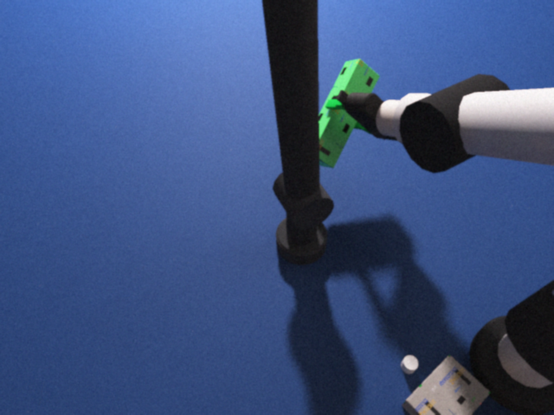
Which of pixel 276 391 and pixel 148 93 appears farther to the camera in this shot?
pixel 148 93

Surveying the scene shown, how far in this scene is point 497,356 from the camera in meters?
0.526

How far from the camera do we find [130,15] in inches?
46.24

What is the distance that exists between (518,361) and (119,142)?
30.68 inches

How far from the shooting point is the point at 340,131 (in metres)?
0.663

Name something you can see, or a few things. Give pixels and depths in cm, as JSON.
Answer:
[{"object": "cap", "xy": [409, 364], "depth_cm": 53.9}, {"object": "box", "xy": [338, 119], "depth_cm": 65.7}]

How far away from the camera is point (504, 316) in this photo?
1.836 ft

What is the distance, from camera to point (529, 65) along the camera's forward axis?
0.969m

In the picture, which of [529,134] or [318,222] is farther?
[318,222]

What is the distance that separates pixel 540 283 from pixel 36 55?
1221mm

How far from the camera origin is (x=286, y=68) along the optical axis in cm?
38.4

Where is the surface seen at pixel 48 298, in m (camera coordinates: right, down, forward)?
(-0.354, 0.141, 0.634)

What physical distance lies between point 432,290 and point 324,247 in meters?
0.175

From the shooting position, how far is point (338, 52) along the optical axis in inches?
40.41

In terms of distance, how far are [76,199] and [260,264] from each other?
372mm

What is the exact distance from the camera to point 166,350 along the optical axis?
0.579 metres

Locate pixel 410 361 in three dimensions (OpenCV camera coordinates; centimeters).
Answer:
(17.7, 20.4, 54.1)
